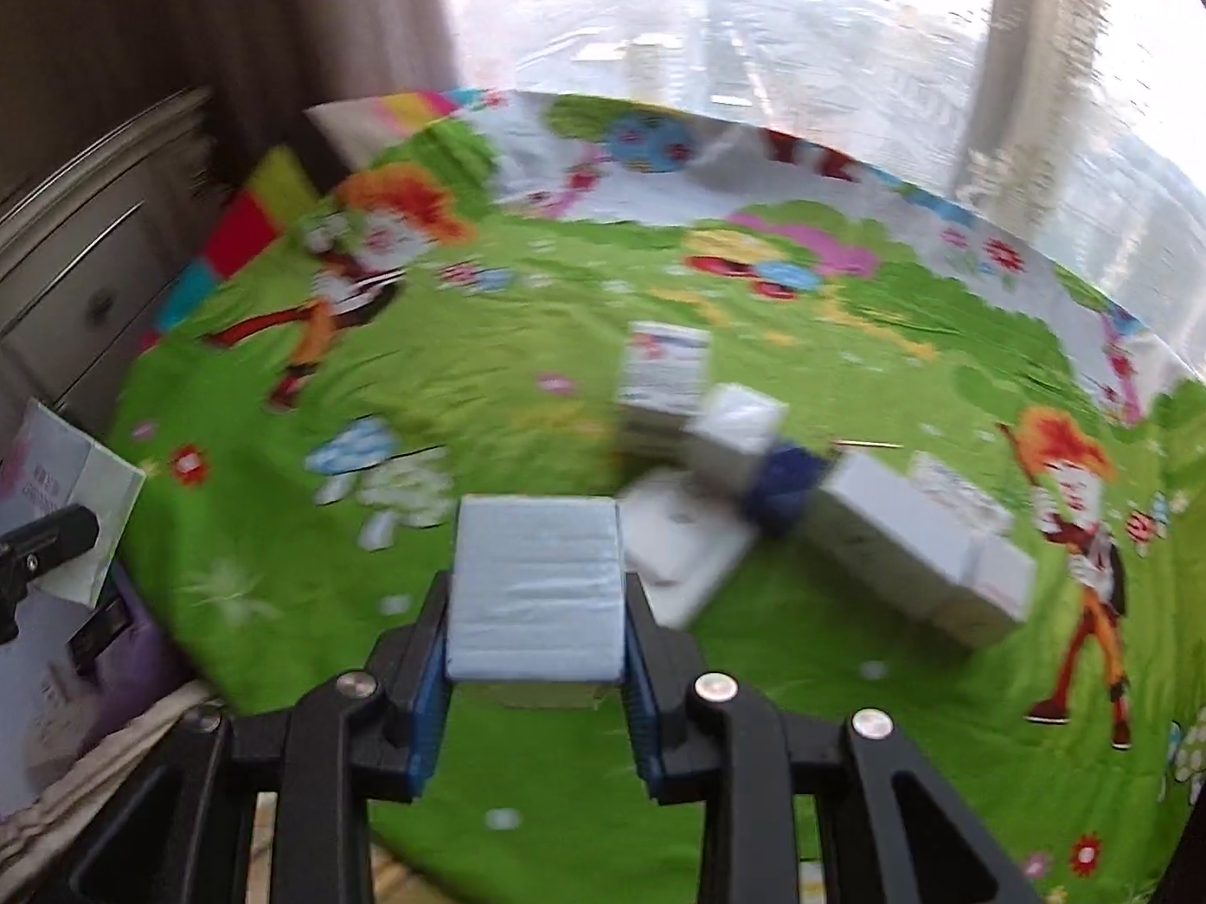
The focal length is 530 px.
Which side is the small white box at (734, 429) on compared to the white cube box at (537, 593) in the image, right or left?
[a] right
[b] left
a
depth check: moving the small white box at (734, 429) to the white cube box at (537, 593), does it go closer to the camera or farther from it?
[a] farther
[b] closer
b
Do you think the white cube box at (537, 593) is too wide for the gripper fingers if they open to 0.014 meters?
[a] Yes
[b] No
a
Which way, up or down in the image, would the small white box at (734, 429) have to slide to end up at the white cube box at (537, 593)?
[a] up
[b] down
b
